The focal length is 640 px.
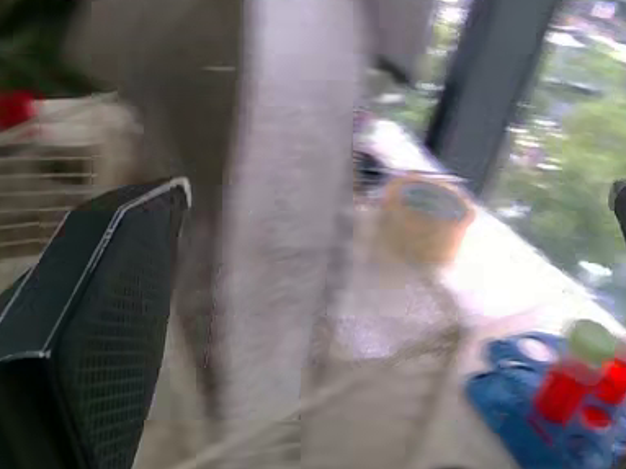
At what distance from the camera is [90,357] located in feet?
0.228

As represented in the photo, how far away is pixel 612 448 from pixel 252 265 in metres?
0.330

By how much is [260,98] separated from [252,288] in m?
0.068

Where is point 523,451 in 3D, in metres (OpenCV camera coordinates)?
(0.145, 0.149, 0.440)

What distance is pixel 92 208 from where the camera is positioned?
0.264 feet

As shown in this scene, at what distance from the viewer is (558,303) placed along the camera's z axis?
634mm

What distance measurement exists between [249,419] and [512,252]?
0.521 meters

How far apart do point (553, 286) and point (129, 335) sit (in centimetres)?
64.7

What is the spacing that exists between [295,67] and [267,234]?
0.059 m

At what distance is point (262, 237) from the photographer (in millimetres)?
228

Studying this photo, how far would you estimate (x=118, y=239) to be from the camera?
7.6cm

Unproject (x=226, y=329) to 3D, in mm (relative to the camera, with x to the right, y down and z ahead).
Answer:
(-31, 34, 236)

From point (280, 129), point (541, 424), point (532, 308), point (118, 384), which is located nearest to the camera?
point (118, 384)

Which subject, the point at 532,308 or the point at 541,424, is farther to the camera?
the point at 532,308

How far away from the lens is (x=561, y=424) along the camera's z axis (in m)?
0.448

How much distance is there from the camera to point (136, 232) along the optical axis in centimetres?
8.1

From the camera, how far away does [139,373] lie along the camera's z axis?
0.082 meters

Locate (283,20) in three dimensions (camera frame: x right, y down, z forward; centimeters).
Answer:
(-1.0, -7.1, 21.0)

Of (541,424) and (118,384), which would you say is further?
(541,424)

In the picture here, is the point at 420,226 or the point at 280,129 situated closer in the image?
the point at 280,129

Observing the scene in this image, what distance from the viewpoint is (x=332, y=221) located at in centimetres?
23.8

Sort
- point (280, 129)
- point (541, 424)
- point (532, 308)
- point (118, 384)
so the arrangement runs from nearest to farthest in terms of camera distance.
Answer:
1. point (118, 384)
2. point (280, 129)
3. point (541, 424)
4. point (532, 308)

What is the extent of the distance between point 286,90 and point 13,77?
2.703ft
